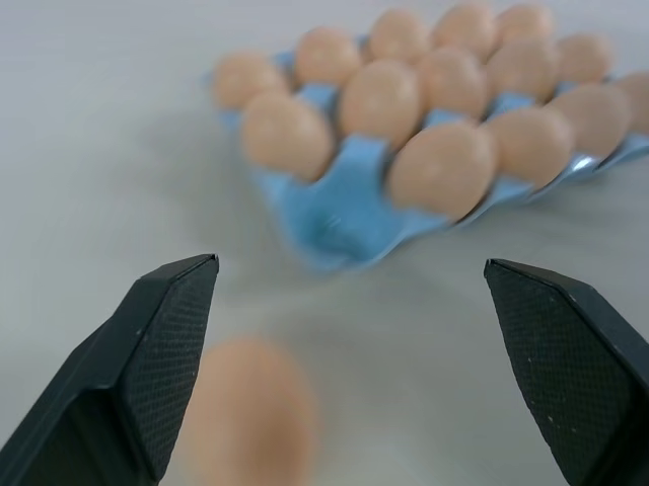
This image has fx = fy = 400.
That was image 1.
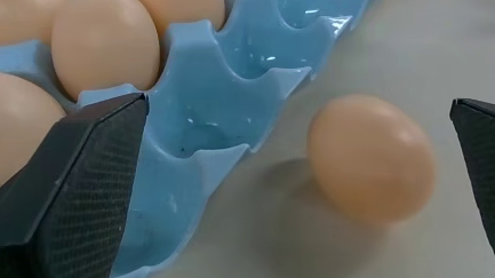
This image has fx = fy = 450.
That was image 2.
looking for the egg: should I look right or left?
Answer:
Right.
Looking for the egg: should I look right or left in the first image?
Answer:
Right.
